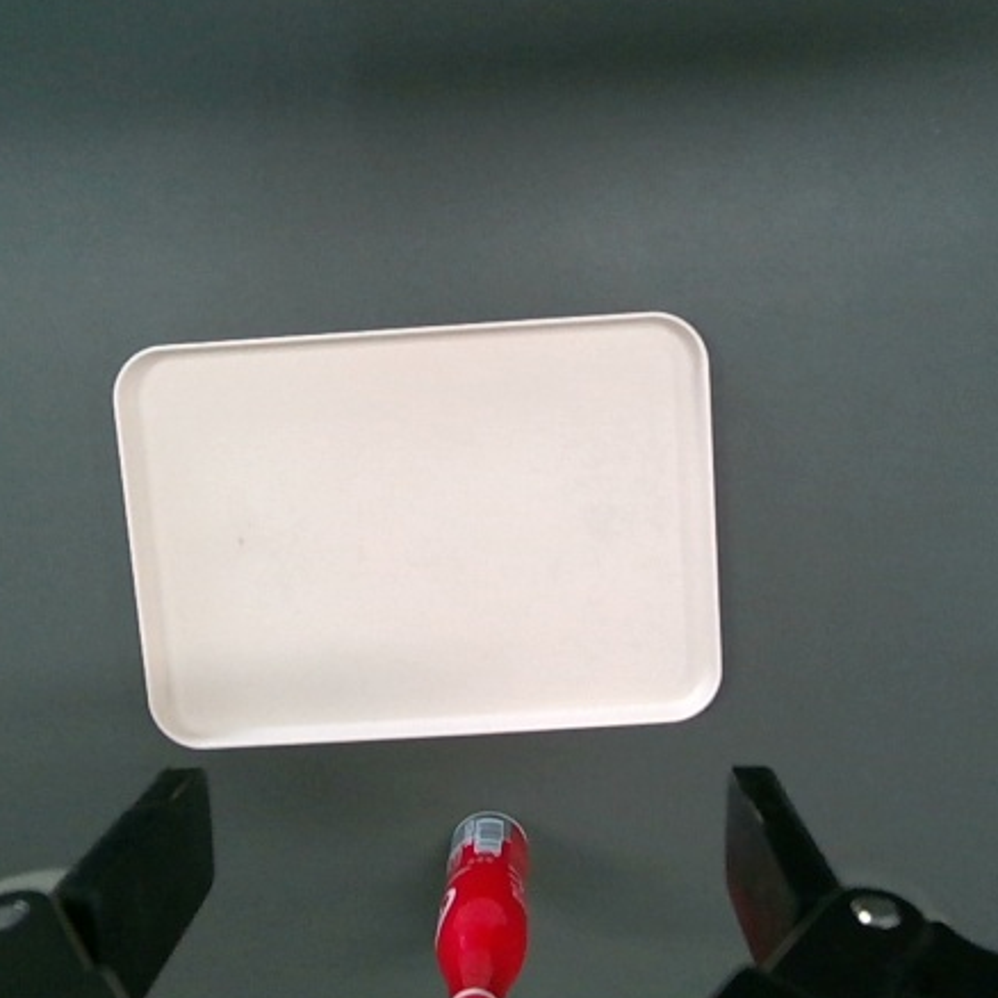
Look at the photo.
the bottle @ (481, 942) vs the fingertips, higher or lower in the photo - Lower.
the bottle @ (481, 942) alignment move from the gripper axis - Left: 1 cm; down: 24 cm.
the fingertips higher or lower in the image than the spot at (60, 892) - Higher.
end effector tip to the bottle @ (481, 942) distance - 38 cm.
